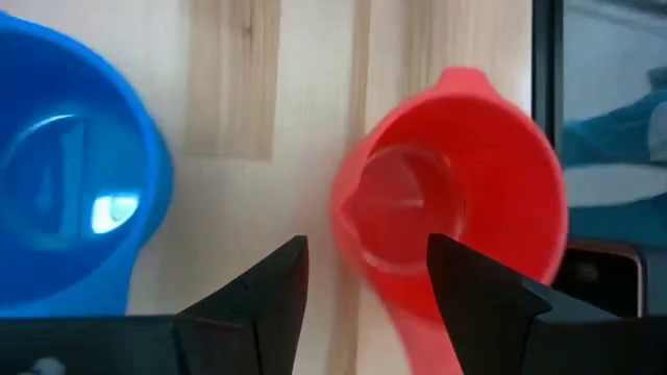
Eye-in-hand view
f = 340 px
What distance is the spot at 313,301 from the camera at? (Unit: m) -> 0.152
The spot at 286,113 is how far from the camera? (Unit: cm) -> 15.3
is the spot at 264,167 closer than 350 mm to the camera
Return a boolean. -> True
